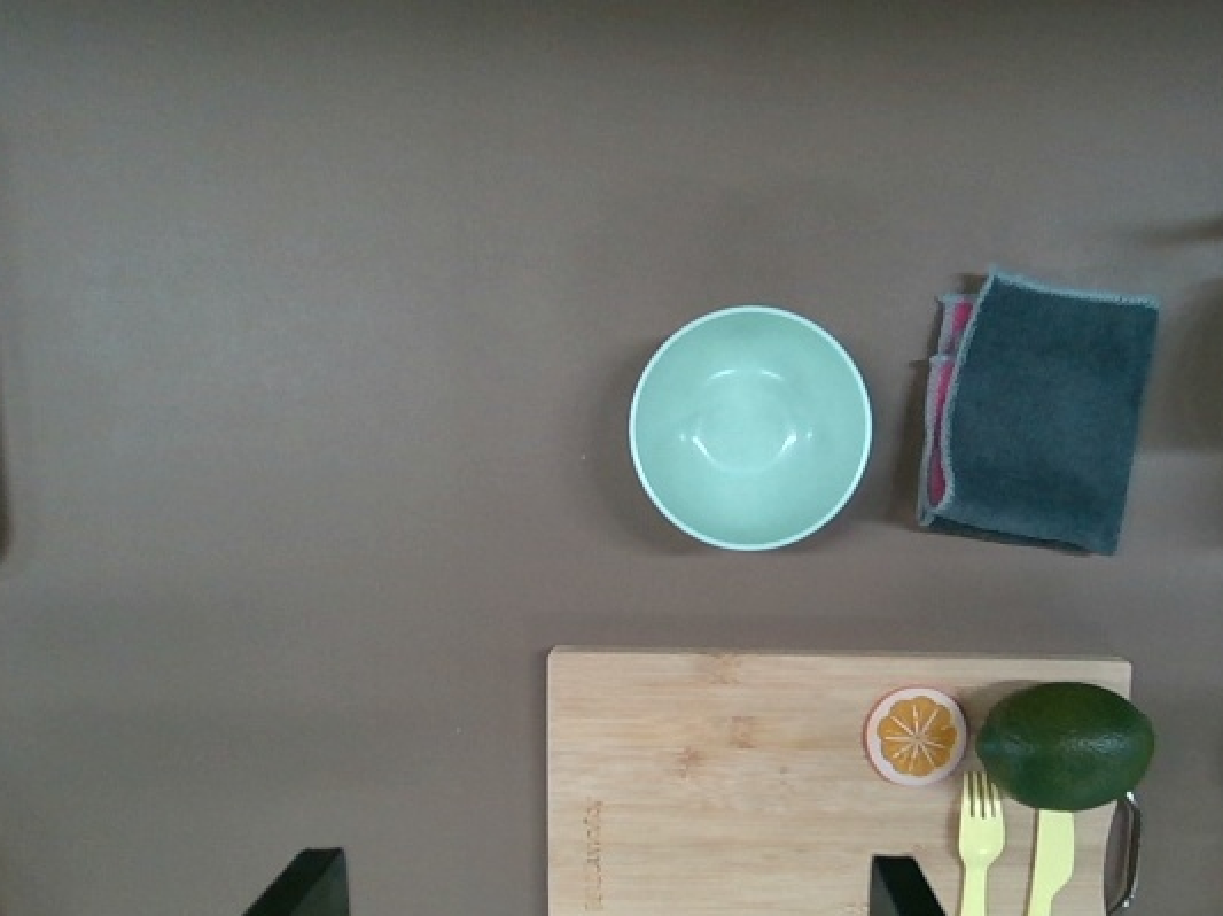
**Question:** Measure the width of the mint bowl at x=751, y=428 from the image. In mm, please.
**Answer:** It's about 119mm across.

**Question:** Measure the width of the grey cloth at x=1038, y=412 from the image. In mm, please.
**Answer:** It's about 117mm across.

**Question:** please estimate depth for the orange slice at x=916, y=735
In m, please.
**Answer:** Maybe 0.498m.

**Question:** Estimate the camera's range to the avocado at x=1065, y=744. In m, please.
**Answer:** Somewhere near 0.444m.

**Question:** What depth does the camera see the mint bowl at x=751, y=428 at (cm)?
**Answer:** Depth: 47.8cm.

